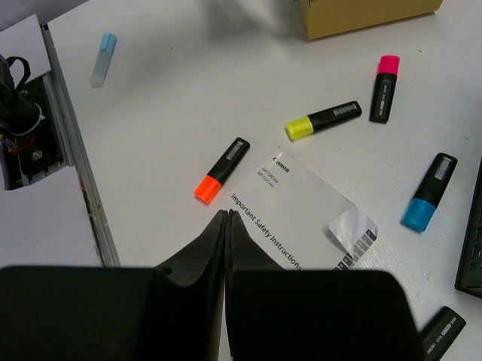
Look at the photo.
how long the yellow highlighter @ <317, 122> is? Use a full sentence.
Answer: The length of the yellow highlighter @ <317, 122> is about 10.7 cm.
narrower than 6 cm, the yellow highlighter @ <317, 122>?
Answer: yes
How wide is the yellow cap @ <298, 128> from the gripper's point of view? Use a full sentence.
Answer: A gripper closing on the yellow cap @ <298, 128> needs an opening of about 3.4 cm.
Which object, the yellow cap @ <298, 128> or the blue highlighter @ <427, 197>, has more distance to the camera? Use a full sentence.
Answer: Of the yellow cap @ <298, 128> and the blue highlighter @ <427, 197>, the more remote from the camera is the yellow cap.
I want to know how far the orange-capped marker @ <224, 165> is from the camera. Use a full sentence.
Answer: The z-distance from the camera to the orange-capped marker @ <224, 165> is 41.3 cm.
